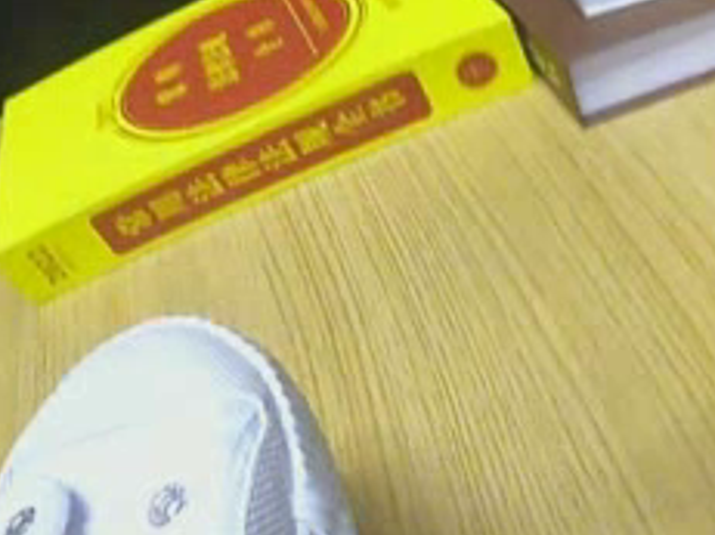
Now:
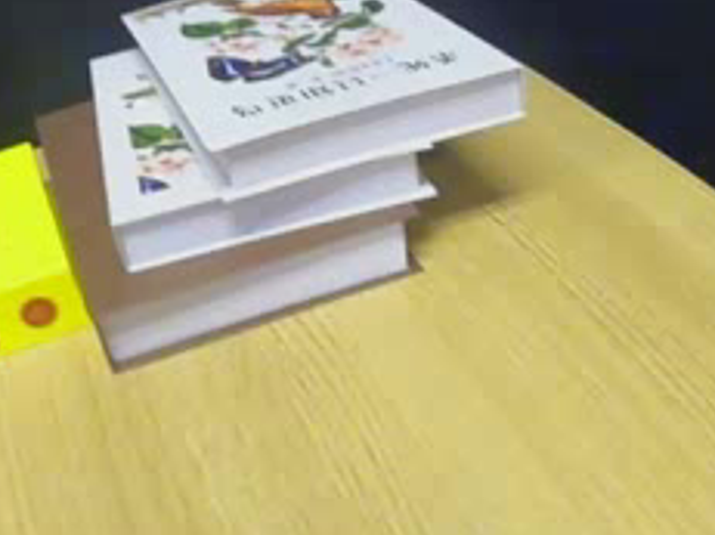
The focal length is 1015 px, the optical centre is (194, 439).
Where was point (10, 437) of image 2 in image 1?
[478, 205]
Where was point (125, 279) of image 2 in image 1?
[582, 24]
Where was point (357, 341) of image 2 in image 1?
out of view
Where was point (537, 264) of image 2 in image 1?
out of view
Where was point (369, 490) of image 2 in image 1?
out of view
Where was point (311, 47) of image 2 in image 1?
out of view
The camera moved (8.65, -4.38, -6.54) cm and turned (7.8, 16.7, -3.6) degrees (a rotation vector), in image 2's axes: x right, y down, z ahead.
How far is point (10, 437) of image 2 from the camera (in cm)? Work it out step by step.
In image 1: (478, 205)
Lens distortion: too large to triangulate
Estimated depth ~ 46.5 cm
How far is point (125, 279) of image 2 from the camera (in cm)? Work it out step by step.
In image 1: (582, 24)
Lens distortion: too large to triangulate
Estimated depth ~ 47.0 cm
